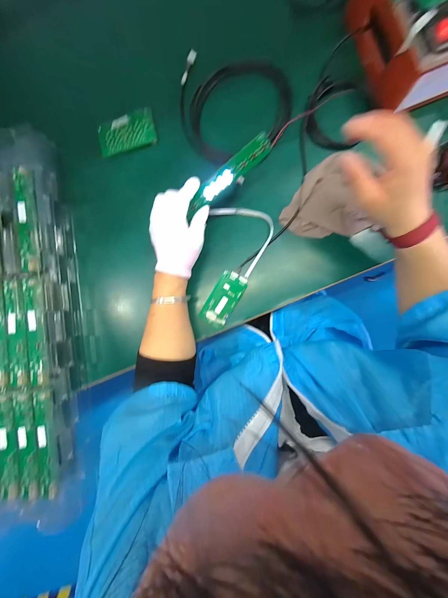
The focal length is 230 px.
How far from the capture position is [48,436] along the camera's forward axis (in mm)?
378

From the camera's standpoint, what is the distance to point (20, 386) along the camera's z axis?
0.381 meters

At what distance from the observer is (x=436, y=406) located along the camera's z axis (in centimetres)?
17.6

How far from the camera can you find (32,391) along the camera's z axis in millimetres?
378

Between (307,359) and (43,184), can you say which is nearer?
(307,359)

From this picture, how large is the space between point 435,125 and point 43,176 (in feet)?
2.173

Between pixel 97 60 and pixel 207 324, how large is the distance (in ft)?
2.332

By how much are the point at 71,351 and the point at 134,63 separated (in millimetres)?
724

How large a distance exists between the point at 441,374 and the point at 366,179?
0.699ft

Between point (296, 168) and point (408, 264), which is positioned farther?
point (296, 168)

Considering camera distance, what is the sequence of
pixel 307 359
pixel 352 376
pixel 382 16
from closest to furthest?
pixel 352 376 < pixel 307 359 < pixel 382 16

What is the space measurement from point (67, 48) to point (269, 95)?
0.530 m

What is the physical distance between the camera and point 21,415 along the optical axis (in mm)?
382

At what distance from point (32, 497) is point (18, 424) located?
0.405 feet

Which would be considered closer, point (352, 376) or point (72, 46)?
point (352, 376)

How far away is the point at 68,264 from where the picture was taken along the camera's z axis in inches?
16.34

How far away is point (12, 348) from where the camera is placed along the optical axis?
0.385m

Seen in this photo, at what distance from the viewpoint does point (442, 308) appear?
0.943 ft

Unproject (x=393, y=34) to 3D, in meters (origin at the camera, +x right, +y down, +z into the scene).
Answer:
(0.233, -0.363, 0.311)

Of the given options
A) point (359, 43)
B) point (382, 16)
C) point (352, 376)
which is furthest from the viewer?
point (359, 43)

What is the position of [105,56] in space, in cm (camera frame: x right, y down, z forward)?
(-29.4, -60.1, 56.1)

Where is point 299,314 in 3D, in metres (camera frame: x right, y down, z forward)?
(0.167, 0.035, 0.498)

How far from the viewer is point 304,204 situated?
1.255ft
